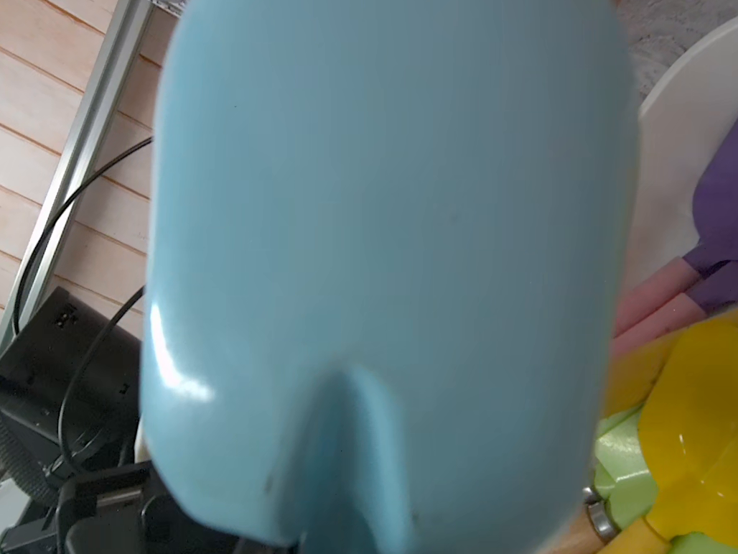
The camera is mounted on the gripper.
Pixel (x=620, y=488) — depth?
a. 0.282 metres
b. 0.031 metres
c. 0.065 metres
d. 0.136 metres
a. 0.282 metres
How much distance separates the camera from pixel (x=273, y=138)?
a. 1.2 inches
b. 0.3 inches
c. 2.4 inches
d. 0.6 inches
c. 2.4 inches
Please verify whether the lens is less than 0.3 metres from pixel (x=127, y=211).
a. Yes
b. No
b. No
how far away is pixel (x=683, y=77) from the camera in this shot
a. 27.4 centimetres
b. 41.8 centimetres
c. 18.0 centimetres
a. 27.4 centimetres
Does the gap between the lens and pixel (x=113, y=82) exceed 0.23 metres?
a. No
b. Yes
b. Yes
